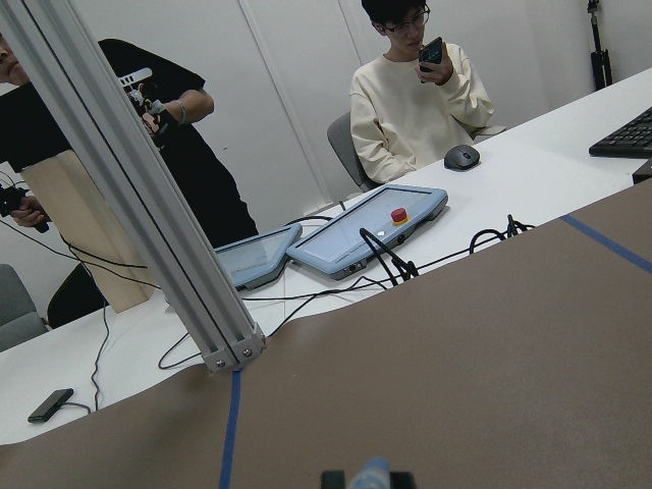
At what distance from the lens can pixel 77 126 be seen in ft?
1.407

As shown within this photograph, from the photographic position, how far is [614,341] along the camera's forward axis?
351mm

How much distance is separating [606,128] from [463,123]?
756mm

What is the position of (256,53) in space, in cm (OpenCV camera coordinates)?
(-33.8, -91.5, 227.1)

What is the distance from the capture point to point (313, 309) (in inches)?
31.79

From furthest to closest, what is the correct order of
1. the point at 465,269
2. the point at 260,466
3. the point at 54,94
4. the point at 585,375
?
the point at 465,269, the point at 54,94, the point at 260,466, the point at 585,375

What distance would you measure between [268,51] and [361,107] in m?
0.823

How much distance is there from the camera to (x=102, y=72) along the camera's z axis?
0.418 meters

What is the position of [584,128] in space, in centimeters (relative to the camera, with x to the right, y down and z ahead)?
(55.9, -24.7, 101.8)

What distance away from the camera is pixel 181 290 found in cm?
49.6

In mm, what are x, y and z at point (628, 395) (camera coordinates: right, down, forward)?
(199, 101, 308)

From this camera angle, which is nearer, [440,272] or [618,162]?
[440,272]

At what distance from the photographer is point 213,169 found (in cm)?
148.7

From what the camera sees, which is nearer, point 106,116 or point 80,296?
point 106,116

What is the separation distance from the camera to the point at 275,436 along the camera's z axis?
0.409 metres

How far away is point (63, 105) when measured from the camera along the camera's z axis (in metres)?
0.421

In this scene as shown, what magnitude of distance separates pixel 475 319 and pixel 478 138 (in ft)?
4.698

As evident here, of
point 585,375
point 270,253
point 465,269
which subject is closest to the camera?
point 585,375

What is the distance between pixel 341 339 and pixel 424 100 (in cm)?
135.6

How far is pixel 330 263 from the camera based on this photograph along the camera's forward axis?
86.5 cm

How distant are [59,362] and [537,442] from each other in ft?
3.521

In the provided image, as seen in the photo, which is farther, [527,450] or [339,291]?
[339,291]

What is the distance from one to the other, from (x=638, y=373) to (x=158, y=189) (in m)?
0.425
